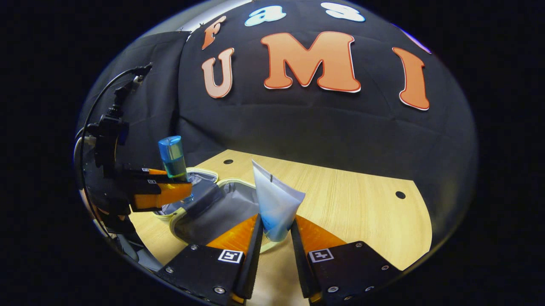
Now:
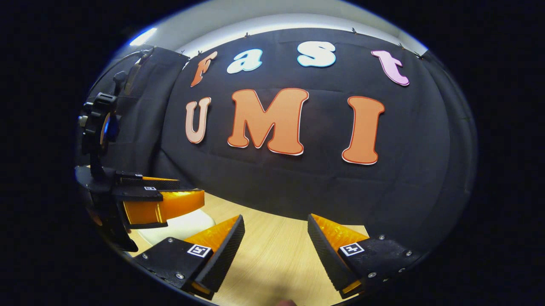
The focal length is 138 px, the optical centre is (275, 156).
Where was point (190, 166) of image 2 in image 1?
[218, 125]
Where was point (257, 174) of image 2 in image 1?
[306, 118]
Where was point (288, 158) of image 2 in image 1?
[343, 96]
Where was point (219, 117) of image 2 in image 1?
[247, 66]
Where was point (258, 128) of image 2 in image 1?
[302, 66]
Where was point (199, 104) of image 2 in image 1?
[219, 58]
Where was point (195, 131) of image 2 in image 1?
[218, 85]
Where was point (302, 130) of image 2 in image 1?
[355, 67]
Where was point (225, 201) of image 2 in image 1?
[264, 157]
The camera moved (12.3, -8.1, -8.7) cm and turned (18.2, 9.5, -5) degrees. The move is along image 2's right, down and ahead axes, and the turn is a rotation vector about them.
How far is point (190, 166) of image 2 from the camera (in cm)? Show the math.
Same point in image 1: (218, 125)
Lens distortion: too large to triangulate
Depth by eye ≈ 78.0 cm
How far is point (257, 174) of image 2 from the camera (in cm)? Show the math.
Same point in image 1: (306, 118)
Lens distortion: too large to triangulate
Depth by eye ≈ 62.4 cm
